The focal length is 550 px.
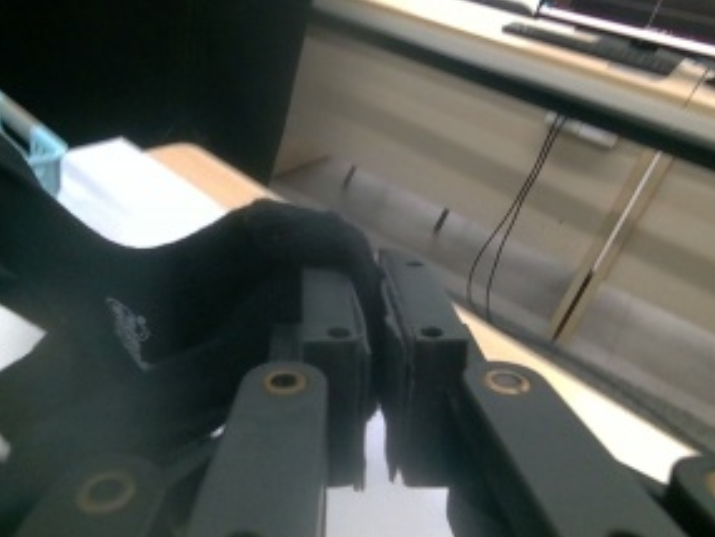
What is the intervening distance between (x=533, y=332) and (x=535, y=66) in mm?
816

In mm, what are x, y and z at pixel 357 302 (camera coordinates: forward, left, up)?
(93, 0, -6)

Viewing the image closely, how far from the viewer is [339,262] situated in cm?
10.4

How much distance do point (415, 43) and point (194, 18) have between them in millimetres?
481

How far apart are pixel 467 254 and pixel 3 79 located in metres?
1.481

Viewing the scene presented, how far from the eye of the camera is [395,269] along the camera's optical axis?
10.0 centimetres

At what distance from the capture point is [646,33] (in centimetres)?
152.7

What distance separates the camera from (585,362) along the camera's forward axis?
159.9 centimetres

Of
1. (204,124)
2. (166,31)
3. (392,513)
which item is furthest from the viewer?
(204,124)

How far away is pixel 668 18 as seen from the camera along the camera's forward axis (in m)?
1.490

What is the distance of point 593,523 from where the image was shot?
0.049 m

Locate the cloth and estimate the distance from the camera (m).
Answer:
(94, 299), 0.163 m

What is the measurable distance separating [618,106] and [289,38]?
2.575 ft

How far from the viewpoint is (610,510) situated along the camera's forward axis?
0.167 feet

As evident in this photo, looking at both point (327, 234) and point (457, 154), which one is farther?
point (457, 154)

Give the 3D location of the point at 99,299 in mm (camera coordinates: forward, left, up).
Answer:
(163, 80, -10)

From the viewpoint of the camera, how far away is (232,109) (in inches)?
54.11

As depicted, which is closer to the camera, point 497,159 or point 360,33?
point 360,33
